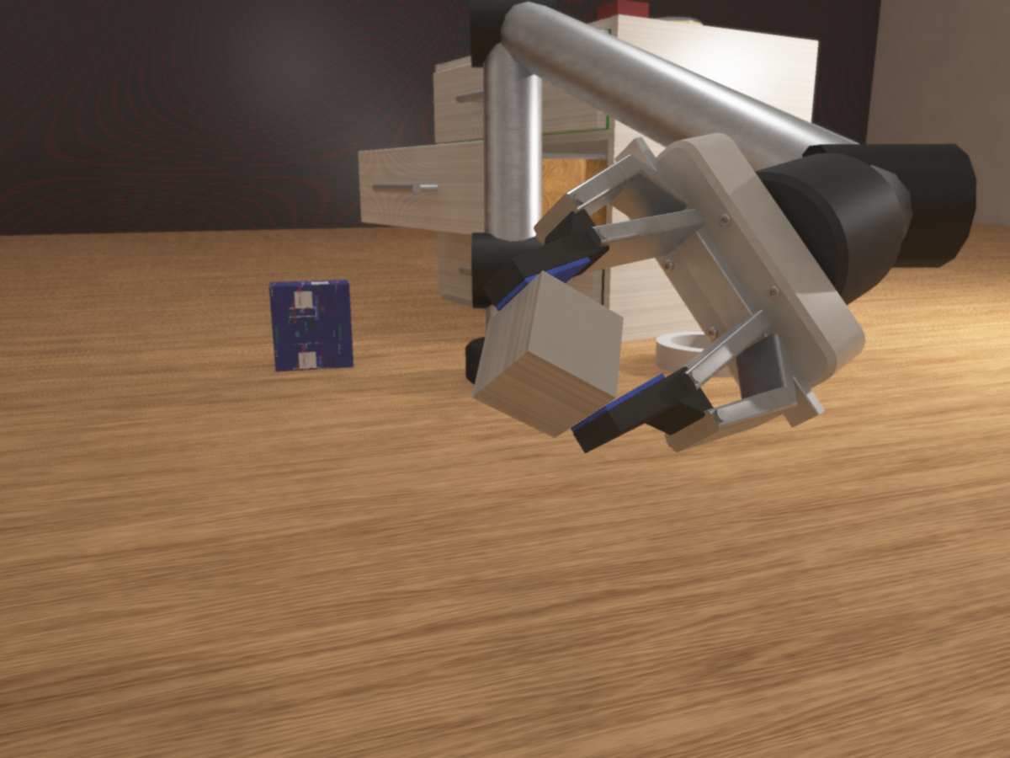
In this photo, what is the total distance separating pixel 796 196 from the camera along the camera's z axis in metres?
0.321

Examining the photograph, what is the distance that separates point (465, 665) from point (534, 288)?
0.154m

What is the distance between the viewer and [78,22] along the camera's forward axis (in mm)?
2599

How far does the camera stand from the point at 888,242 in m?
0.350

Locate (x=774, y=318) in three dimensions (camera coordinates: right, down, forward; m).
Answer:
(0.106, -0.024, 0.306)

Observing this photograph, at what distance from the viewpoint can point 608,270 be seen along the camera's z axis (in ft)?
2.835

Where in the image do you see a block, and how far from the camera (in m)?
(550,357), 0.220 m

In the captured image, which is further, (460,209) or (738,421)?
(460,209)

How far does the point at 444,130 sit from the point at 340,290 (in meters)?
0.462

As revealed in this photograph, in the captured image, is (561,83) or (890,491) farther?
(561,83)

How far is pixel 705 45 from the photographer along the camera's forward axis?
0.865 m

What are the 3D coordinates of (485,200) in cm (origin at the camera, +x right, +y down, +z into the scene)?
(-1.8, -15.9, 69.6)

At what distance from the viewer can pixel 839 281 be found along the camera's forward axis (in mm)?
321

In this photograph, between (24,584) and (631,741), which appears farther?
(24,584)

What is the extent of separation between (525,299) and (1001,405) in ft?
1.874

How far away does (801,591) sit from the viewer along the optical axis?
35.2cm

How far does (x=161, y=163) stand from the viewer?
109.32 inches

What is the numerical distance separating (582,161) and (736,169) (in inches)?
21.06
